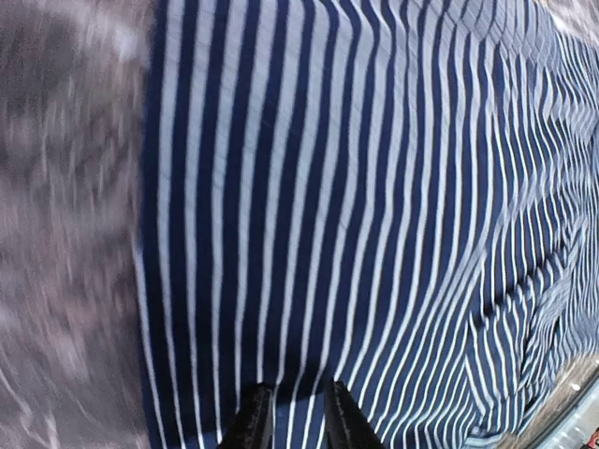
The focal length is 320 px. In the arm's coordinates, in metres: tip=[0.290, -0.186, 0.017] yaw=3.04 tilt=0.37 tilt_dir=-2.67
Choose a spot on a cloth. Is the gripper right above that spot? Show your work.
Cloth: at (371, 172)
Where the gripper would land: (293, 385)
Error right in the picture: about 0.024 m
Error up in the picture: about 0.068 m
Picture right, in the arm's axes = (cos(yaw), sin(yaw)) = (cos(3.04), sin(3.04)) = (-0.995, 0.101)
Picture up, in the arm's axes = (-sin(yaw), cos(yaw)) = (-0.101, -0.995)
Move = error right * picture right + error up * picture up = 0.024 * (-0.995, 0.101) + 0.068 * (-0.101, -0.995) = (-0.031, -0.065) m
Goal = tip + move = (0.290, -0.186) + (-0.031, -0.065) = (0.259, -0.251) m
Distance to move = sqrt((-0.031)^2 + (-0.065)^2) = 0.072 m
Lined up (within 0.02 m)? 0.072 >= 0.02, so no
